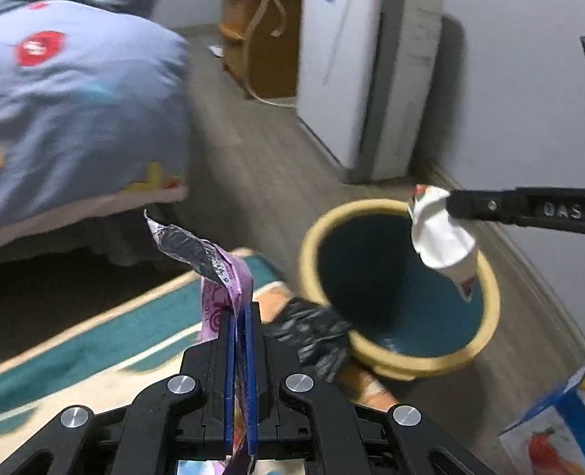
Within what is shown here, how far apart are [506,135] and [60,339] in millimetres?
958

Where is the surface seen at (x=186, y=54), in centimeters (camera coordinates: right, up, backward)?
(-14.0, 25.6, -41.5)

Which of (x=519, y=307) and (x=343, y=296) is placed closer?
(x=343, y=296)

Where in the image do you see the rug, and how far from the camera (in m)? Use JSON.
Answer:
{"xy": [84, 355], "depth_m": 0.301}

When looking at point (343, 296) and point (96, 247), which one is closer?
point (96, 247)

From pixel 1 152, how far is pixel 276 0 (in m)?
1.140

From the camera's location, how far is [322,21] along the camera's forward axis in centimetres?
84.0

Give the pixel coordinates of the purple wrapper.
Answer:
[218,271]

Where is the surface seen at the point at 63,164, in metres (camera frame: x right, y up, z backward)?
(-0.278, 0.091, -0.349)

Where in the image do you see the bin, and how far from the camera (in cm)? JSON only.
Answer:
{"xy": [398, 287], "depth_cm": 56.7}

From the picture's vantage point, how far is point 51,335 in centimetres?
53.0

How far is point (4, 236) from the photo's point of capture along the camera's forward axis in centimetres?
37.0

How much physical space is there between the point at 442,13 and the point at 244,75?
83.0cm

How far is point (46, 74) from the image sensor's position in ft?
1.032

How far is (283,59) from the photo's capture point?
1.270 metres

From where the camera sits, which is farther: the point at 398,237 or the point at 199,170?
the point at 199,170

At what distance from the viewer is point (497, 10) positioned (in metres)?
0.587

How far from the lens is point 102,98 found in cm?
33.5

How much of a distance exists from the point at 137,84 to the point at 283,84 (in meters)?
1.118

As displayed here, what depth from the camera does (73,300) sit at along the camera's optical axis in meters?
0.596
